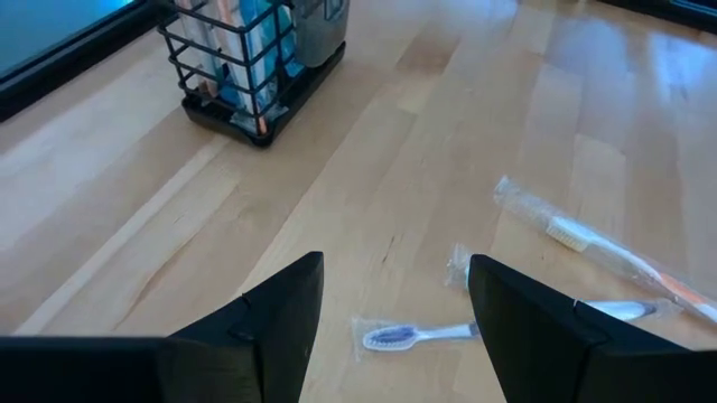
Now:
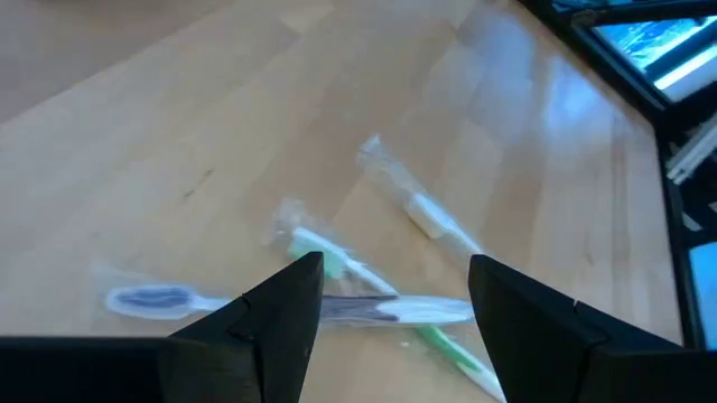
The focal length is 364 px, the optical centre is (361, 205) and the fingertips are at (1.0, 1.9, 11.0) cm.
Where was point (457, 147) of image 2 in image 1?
[578, 163]
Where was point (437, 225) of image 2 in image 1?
[580, 239]
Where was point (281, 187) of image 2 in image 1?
[445, 238]
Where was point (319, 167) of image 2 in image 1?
[467, 215]
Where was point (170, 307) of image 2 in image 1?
[404, 340]
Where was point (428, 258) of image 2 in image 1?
[582, 269]
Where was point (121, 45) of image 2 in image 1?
[310, 170]
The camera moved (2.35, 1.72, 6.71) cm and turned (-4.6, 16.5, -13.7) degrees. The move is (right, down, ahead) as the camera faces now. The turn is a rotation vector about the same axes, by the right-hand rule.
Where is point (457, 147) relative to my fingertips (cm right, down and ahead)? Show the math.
Same point in image 1: (578, 163)
Lens distortion: small
Corrected for the turn = (578, 163) rotated by (4.6, -16.5, 13.7) degrees = (462, 175)
Parallax in y = 175 - 147 = 28 px
Pixels from centre = 175 - 205 = -30 px
Depth = (focal length * move down - pixels from centre * move ahead) / parallax = (364 * 1.72 - (-30) * 6.71) / 28 = (626.08 - (-201.3)) / 28 = 827.38 / 28 = 29.5 cm
Right of the camera = (x - centre x) * depth / focal length = (457 - 361) * 29.5 / 364 = 7.8 cm
Down from the camera = (y - centre y) * depth / focal length = (147 - 205) * 29.5 / 364 = -4.7 cm
From the fingertips = (right, down, depth) - fingertips = (7.8, -4.7, 29.5) - (1.0, 1.9, 11.0) = (6.8, -6.6, 18.5) cm
Would the fingertips close on that exact spot? no
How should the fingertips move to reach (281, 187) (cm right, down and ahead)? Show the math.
Same point in image 1: (445, 238)
Lens distortion: small
Corrected for the turn = (445, 238) rotated by (4.6, -16.5, 13.7) degrees = (333, 214)
Parallax in x = 333 - 281 = 52 px
Pixels from centre = 333 - 361 = -28 px
Depth = (focal length * move right - pixels from centre * move ahead) / parallax = (364 * 2.35 - (-28) * 6.71) / 52 = (855.4 - (-187.88)) / 52 = 1043.28 / 52 = 20.1 cm
Right of the camera = (x - centre x) * depth / focal length = (281 - 361) * 20.1 / 364 = -4.4 cm
Down from the camera = (y - centre y) * depth / focal length = (187 - 205) * 20.1 / 364 = -1.0 cm
From the fingertips = (right, down, depth) - fingertips = (-4.4, -1.0, 20.1) - (1.0, 1.9, 11.0) = (-5.4, -2.9, 9.1) cm
Would the fingertips close on that exact spot? no
